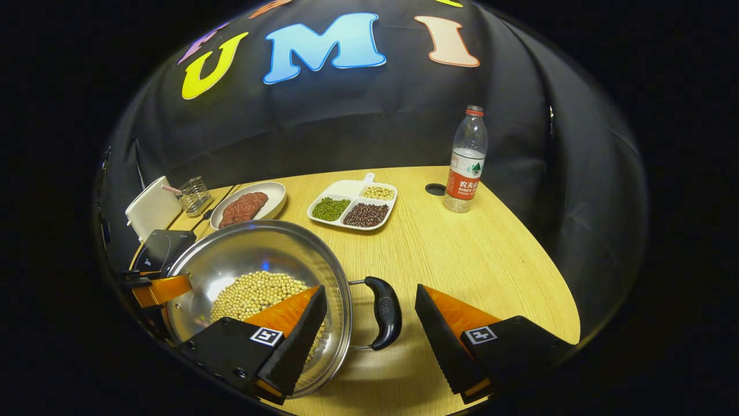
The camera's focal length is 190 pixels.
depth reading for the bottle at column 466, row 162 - 11.1 in
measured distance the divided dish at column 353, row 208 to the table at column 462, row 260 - 8.8 in
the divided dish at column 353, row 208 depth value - 14.1 in
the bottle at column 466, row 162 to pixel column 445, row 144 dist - 10.9 in
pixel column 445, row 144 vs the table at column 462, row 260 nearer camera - The table at column 462, row 260
